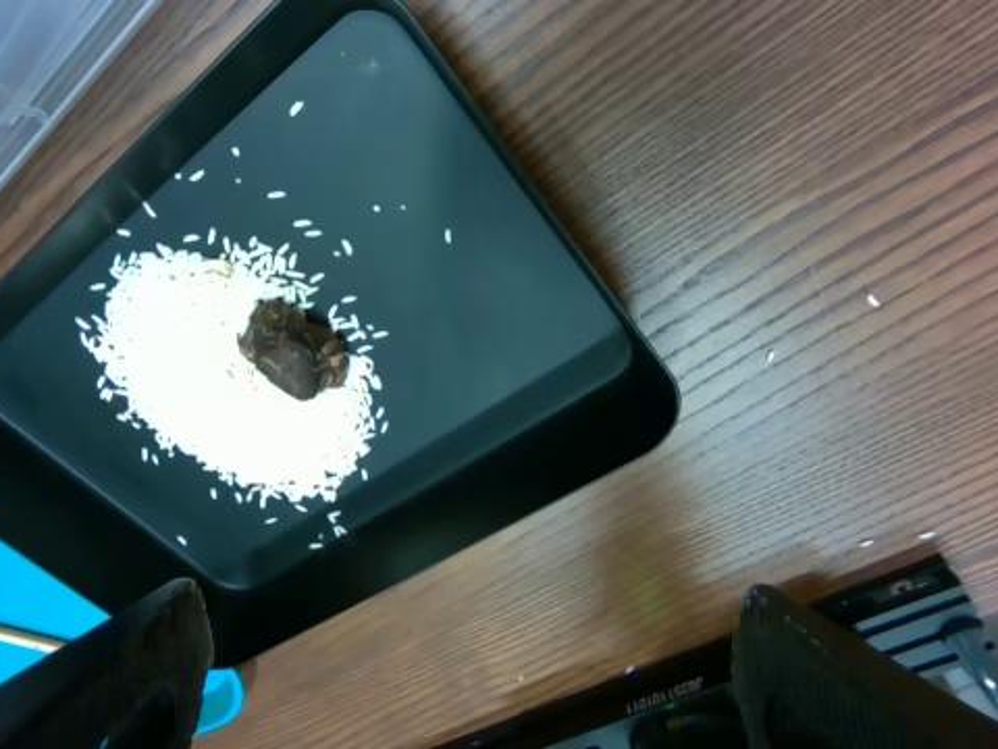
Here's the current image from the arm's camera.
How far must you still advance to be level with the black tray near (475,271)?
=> Around 0.178m.
